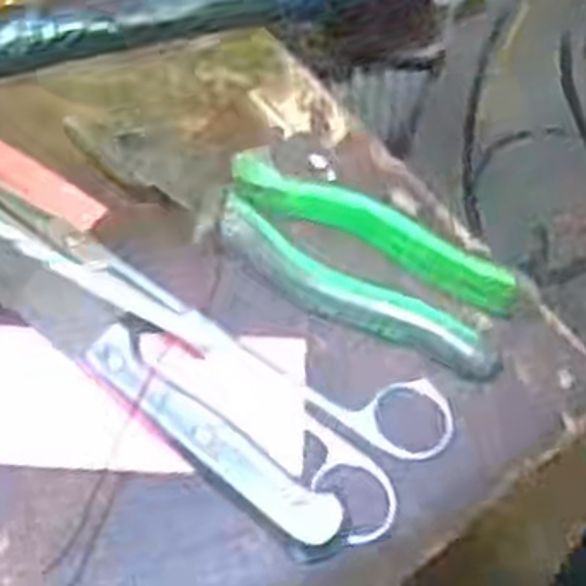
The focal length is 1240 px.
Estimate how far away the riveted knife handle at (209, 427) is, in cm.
44.0
